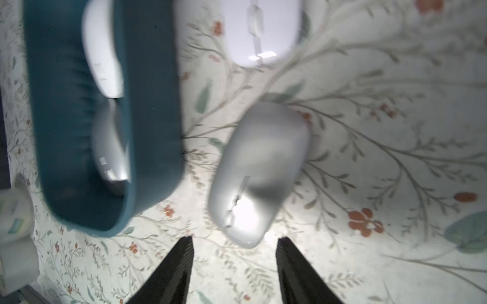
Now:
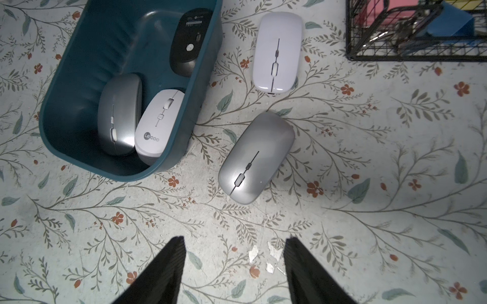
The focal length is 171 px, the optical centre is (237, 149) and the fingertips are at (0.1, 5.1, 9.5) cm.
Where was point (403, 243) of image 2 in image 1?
out of view
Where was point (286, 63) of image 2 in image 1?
[275, 2]
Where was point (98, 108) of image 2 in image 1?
[92, 154]
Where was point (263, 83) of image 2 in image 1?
[242, 54]
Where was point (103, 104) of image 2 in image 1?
[94, 147]
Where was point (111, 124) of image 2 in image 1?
[104, 165]
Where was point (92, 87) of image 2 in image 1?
[77, 134]
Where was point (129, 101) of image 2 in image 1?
[109, 135]
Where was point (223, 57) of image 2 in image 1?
[188, 29]
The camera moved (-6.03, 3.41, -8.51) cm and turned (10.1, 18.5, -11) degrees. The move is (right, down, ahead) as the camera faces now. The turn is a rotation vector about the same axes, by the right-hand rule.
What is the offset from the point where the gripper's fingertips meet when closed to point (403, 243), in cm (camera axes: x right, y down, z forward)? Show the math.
In image 1: out of view, so can't triangulate
Estimated depth ≈ 19.0 cm
Right of the camera ≈ 18.6 cm
Down from the camera ≈ 9.7 cm
Offset = (right, down, depth) − fingertips = (18.6, 9.7, 19.0) − (0.1, 5.1, 9.5) = (18.5, 4.6, 9.5) cm
Between the fingers? no
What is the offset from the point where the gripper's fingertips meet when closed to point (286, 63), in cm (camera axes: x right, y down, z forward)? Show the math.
In image 1: (275, 2)
Lens distortion: small
Corrected for the turn = (275, 2) rotated by (-10.1, -18.5, 11) degrees = (239, 55)
Parallax in x = 239 − 286 = -47 px
Pixels from centre = 239 − 237 = 2 px
Depth = (focal length × move right − pixels from centre × move ahead) / parallax = (171 × (-6.03) − 2 × (-8.51)) / (-47) = (-1031.13 − (-17.02)) / (-47) = -1014.11 / (-47) = 21.6 cm
Right of the camera ≈ 6.2 cm
Down from the camera ≈ -10.2 cm
Offset = (right, down, depth) − fingertips = (6.2, -10.2, 21.6) − (0.1, 5.1, 9.5) = (6.1, -15.3, 12.1) cm
Between the fingers? no
